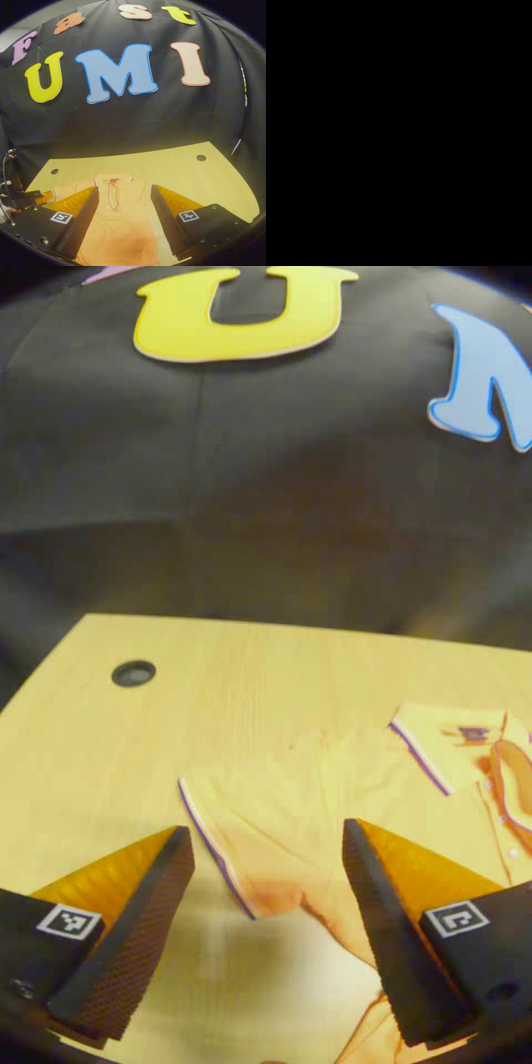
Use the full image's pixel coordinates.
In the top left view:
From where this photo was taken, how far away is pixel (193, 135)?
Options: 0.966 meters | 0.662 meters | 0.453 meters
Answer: 0.662 meters
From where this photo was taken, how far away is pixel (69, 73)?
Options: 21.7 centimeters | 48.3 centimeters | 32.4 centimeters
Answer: 48.3 centimeters
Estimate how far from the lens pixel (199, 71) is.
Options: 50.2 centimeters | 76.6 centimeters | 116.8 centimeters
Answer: 50.2 centimeters
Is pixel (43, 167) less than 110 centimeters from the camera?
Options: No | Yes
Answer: Yes
